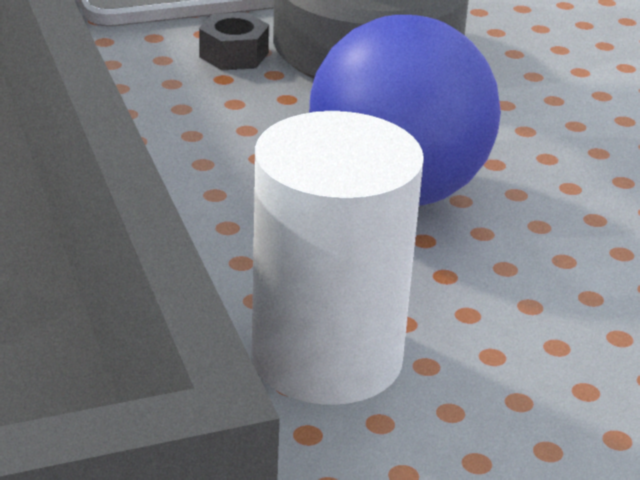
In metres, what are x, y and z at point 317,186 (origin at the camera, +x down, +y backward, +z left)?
(-0.014, -0.356, 0.001)

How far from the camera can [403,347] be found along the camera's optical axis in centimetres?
40.2

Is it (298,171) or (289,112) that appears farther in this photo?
(289,112)

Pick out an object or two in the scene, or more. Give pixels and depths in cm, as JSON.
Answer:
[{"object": "nut", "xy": [234, 41], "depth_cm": 55.3}, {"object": "ball", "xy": [417, 93], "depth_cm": 43.7}]

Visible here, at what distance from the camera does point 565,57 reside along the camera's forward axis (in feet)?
1.916

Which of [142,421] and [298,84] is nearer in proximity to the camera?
[142,421]

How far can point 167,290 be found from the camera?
0.308 meters

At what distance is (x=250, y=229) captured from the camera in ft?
1.524

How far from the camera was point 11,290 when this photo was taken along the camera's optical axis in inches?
16.74

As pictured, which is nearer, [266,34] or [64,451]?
[64,451]

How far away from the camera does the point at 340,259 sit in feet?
1.192

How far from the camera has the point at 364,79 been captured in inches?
17.37

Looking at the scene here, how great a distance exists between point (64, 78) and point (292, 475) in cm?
13.0

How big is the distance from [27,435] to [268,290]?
123mm

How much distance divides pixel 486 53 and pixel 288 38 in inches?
3.51

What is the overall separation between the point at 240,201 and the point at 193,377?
200 millimetres

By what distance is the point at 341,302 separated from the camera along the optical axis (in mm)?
371

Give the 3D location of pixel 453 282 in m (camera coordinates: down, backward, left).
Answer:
(0.014, -0.444, -0.043)
